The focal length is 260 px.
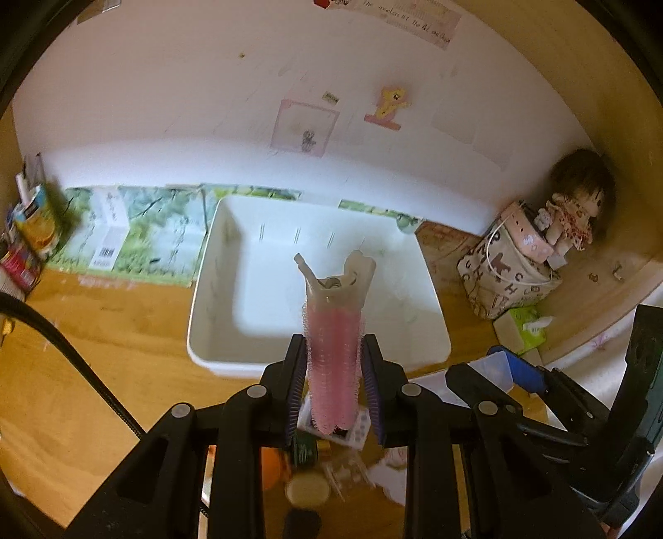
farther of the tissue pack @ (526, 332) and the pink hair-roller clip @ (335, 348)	tissue pack
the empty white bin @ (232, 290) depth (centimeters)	34.6
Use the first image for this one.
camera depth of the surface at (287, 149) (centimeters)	29.5
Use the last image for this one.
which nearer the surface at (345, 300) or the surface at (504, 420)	surface at (504, 420)
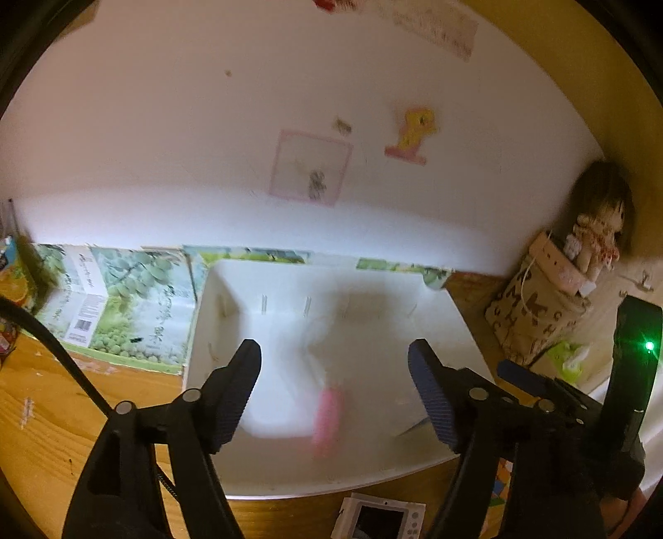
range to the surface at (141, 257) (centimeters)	24.7
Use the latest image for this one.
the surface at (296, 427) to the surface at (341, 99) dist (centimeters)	32.4
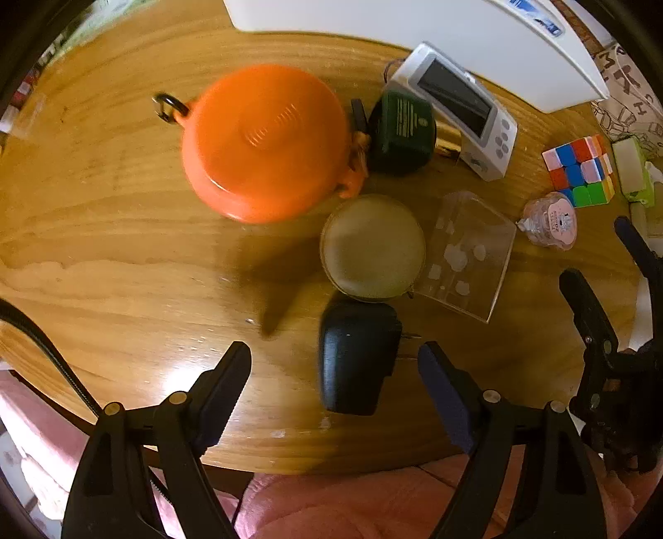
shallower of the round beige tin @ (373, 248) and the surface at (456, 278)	round beige tin @ (373, 248)
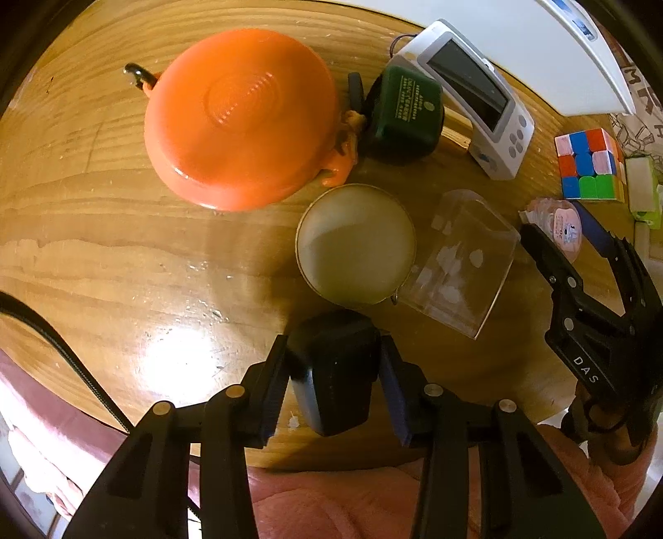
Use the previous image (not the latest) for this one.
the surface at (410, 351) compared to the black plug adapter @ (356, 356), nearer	black plug adapter @ (356, 356)
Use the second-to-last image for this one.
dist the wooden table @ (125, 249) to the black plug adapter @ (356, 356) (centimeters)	14.8
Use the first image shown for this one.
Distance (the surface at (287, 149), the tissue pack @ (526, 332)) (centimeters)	54.4
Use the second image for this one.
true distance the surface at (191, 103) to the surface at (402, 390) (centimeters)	39.4
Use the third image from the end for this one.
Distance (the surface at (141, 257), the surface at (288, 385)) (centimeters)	23.8
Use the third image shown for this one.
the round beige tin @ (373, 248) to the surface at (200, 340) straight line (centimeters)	10.6
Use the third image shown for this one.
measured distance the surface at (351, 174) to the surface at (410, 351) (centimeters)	10.3
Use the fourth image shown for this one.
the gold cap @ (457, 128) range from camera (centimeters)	8.3
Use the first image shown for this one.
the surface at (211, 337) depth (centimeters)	29.6
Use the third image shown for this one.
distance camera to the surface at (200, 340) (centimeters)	12.7
